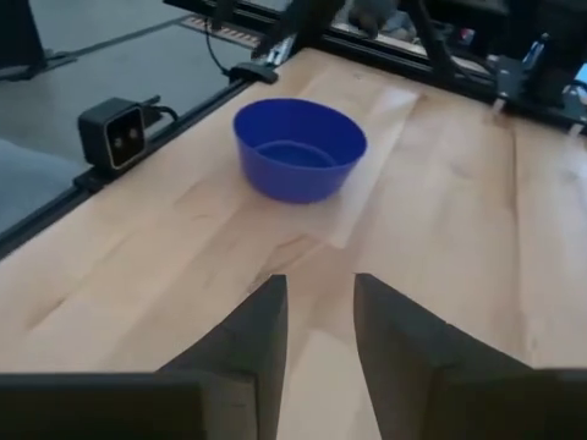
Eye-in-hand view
<question>Work out whether pixel (49, 103) or pixel (437, 119) is the more distant one.</question>
<answer>Pixel (49, 103)</answer>
<question>Tell me if pixel (14, 326) is farther away than pixel (522, 111). Write 1 for yes and 0 for no.</question>
<answer>0</answer>
<question>Estimate how far pixel (522, 111) lies from pixel (177, 216) in the physical scene.</question>
<answer>514 millimeters</answer>
<question>how far between pixel (49, 103) and pixel (14, 326)</question>
<answer>1978 millimeters</answer>
<question>closest to cam between pixel (287, 177) and pixel (343, 362)?</question>
<answer>Pixel (343, 362)</answer>
<question>What depth would a depth sensor at the camera report for pixel (177, 216)?</question>
<answer>310 millimeters</answer>
<question>How far is pixel (343, 362) from pixel (437, 119)?</question>
<answer>391 millimeters</answer>
